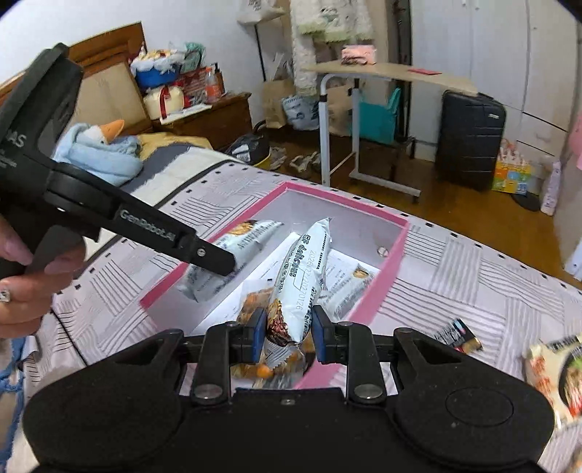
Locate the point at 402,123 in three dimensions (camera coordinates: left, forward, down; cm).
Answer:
(-70.8, 142.4, -79.0)

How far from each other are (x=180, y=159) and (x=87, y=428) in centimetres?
90.8

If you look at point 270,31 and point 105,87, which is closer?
point 105,87

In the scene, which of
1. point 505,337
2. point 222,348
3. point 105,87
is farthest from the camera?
point 105,87

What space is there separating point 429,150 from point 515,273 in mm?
1374

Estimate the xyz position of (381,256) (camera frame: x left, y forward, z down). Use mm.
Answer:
(-143, 393, 6)

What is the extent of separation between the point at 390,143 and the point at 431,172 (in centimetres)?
30.9

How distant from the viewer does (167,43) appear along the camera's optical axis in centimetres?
100.6

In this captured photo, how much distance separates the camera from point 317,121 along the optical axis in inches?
60.36

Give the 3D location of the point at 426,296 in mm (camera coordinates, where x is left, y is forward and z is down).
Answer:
(-207, 361, 65)

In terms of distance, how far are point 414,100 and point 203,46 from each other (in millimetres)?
1218

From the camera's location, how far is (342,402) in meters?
0.054

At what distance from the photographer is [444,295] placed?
0.355 metres

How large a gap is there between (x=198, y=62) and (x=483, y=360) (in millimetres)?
1602

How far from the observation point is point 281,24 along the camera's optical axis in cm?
134.7

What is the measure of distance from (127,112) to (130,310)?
101.1cm

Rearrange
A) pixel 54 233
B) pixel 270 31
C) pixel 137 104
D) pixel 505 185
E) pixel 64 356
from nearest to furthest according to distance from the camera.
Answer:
1. pixel 54 233
2. pixel 64 356
3. pixel 137 104
4. pixel 505 185
5. pixel 270 31

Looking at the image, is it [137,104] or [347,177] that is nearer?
[137,104]

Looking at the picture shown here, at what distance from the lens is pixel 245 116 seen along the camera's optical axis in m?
1.217

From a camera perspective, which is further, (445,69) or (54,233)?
(445,69)

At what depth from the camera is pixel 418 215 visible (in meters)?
1.174

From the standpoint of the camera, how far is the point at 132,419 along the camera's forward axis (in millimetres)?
42

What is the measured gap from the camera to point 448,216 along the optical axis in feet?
3.774
